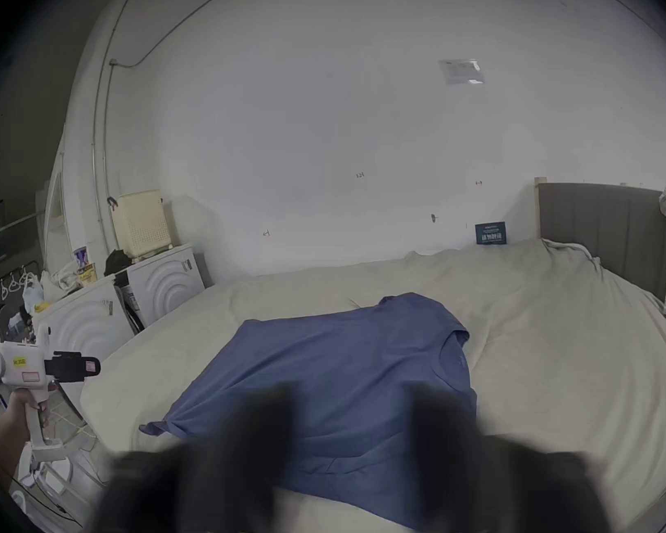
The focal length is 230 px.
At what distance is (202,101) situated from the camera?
127.5cm

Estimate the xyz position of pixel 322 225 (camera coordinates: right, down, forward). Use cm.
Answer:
(-6.3, -23.3, 130.7)

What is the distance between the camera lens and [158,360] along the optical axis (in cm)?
61.1

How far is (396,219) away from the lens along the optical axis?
1.179 m

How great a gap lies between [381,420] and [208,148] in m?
1.795

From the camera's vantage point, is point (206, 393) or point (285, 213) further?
point (285, 213)

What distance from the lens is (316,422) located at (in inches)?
12.37

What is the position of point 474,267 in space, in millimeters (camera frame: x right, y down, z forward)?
(530, -4, 766)

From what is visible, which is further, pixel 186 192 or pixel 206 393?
pixel 186 192

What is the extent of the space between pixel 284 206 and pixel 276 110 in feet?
1.970

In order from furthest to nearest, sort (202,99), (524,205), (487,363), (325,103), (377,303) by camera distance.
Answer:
1. (202,99)
2. (325,103)
3. (524,205)
4. (377,303)
5. (487,363)

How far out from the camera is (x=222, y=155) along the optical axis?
53.43 inches

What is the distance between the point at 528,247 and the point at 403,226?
2.105 feet

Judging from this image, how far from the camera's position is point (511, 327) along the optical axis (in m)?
0.392

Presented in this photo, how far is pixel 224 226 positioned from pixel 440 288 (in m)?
1.428

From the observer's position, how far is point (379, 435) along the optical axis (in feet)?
0.873

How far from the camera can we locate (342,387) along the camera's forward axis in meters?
0.382

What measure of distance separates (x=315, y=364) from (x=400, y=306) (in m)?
0.259

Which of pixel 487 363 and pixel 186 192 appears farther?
pixel 186 192

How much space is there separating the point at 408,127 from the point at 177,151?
66.34 inches

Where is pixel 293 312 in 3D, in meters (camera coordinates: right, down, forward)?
(-0.132, 0.152, 0.762)

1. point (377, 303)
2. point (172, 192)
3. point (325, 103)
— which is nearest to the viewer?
point (377, 303)

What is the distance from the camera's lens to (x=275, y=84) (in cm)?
111.9
